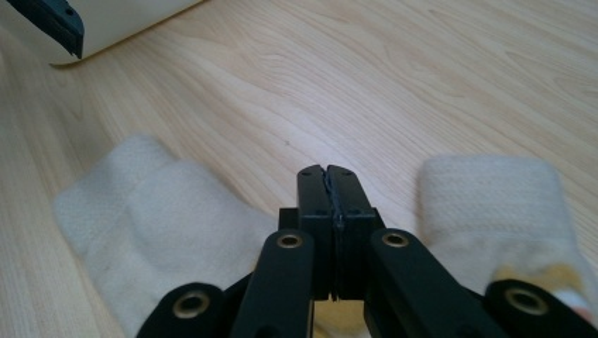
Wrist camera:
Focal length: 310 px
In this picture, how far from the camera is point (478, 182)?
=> 18.5 cm
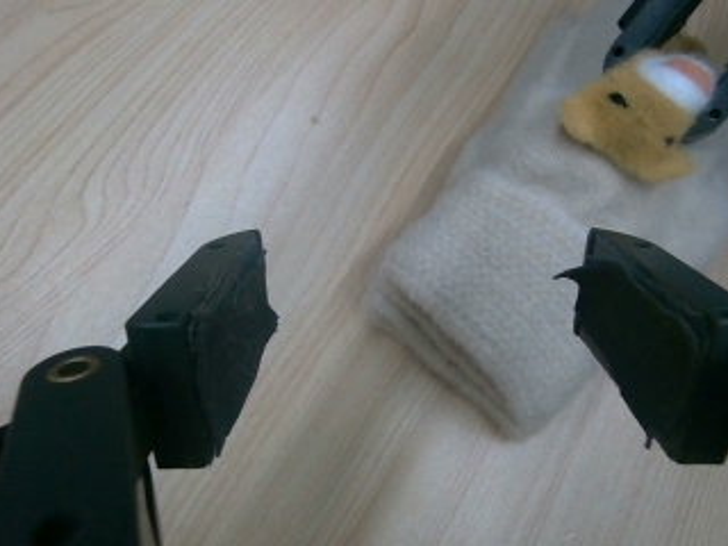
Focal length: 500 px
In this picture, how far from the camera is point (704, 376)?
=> 6.8 cm
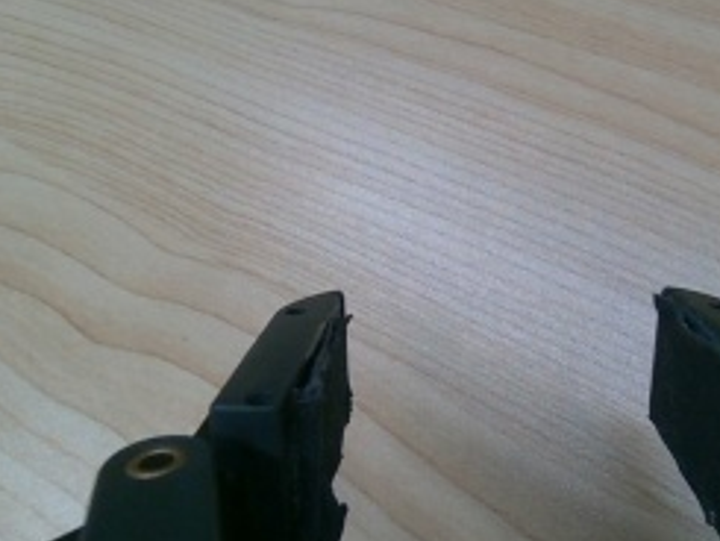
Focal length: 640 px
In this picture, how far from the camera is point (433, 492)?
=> 12.3 cm
